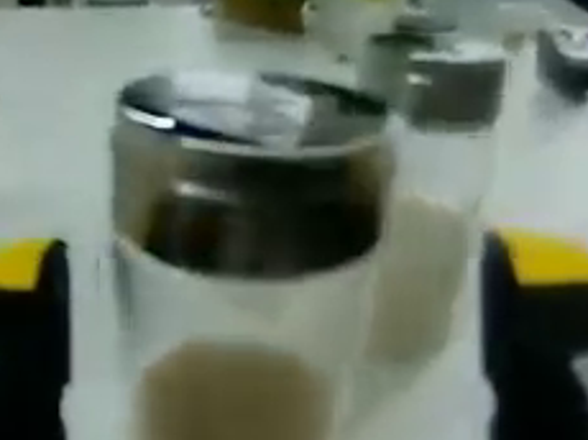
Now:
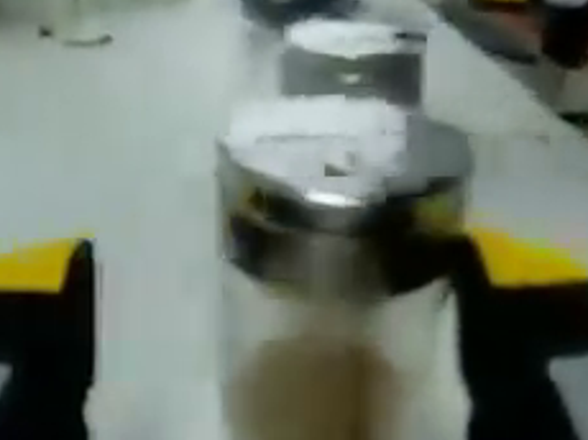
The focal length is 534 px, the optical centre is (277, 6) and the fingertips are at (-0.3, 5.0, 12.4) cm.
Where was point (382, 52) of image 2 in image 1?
[463, 60]
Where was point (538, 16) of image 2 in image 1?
out of view
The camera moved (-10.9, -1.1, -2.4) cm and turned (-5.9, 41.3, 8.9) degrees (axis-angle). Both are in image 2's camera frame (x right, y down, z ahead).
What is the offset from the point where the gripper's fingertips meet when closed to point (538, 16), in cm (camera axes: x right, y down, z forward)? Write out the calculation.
In image 1: out of view, so can't triangulate
Depth ≈ 31.9 cm
Right of the camera ≈ 17.0 cm
Down from the camera ≈ 0.7 cm
Offset = (right, down, depth) − fingertips = (17.0, 0.7, 31.9) − (-0.3, 5.0, 12.4) = (17.3, -4.3, 19.5) cm
Would closing now pinch that exact spot? no
